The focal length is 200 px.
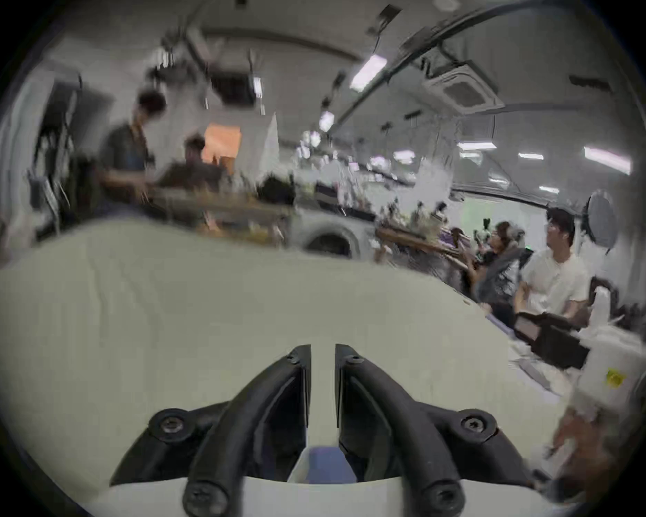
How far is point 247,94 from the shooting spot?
373.7 cm

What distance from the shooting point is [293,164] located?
7325mm

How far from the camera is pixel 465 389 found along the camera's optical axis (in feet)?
0.914

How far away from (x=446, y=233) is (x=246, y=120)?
5958mm

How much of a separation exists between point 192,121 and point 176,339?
647.2cm

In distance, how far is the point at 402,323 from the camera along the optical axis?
513mm

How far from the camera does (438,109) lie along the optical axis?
15.371 ft

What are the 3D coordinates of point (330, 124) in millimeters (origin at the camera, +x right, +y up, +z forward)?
(273, 4808, 6004)

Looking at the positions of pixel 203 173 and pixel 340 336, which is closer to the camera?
pixel 340 336

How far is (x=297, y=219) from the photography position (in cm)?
123.3

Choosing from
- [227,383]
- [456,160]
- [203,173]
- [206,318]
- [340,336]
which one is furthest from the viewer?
[456,160]

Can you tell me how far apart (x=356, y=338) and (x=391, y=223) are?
1.252 meters

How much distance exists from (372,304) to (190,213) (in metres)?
1.498

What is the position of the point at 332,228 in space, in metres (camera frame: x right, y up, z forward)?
(0.063, 0.198, 1.308)

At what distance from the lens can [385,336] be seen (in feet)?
1.449

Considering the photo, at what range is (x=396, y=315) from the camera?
56.0 centimetres

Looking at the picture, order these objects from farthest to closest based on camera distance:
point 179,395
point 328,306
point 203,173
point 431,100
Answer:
point 431,100 > point 203,173 > point 328,306 > point 179,395

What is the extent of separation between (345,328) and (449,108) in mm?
7452

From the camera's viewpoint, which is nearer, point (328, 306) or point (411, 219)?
point (328, 306)

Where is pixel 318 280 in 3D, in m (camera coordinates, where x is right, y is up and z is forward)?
(-0.015, -0.077, 0.688)

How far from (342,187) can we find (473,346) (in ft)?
4.754

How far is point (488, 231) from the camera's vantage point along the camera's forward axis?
3.210 m

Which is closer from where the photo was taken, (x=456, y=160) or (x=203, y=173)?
(x=203, y=173)
